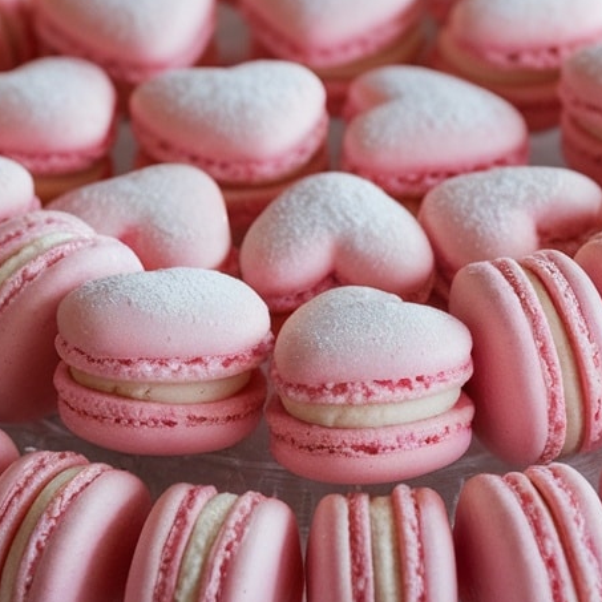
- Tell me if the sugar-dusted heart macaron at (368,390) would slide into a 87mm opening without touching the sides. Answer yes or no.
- Yes
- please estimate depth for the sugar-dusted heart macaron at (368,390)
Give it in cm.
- Looks like 56.3cm.
